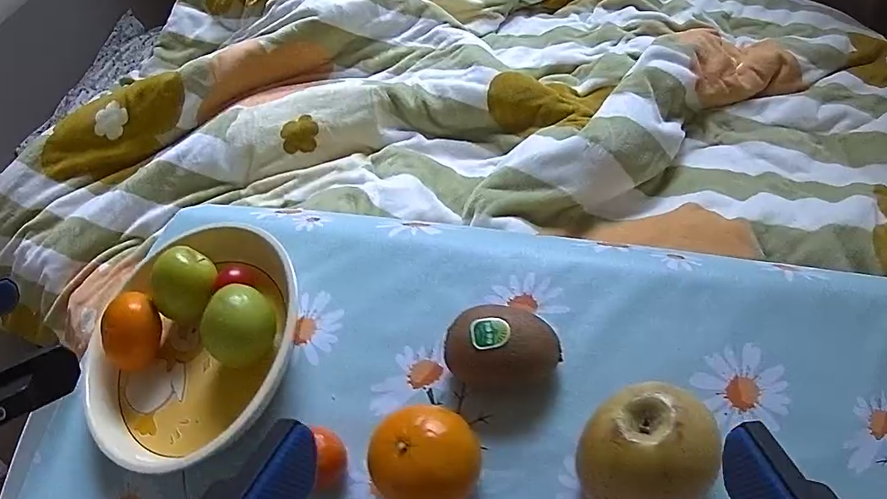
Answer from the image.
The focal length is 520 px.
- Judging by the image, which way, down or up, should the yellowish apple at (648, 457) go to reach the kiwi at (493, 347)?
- Up
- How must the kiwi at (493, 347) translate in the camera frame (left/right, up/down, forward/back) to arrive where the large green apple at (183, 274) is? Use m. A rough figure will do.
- Left by 0.22 m / up by 0.04 m / forward by 0.03 m
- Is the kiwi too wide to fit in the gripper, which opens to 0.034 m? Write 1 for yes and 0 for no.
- 1
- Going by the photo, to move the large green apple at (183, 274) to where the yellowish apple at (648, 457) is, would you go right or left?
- Right
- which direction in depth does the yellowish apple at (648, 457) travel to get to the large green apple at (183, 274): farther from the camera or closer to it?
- Farther
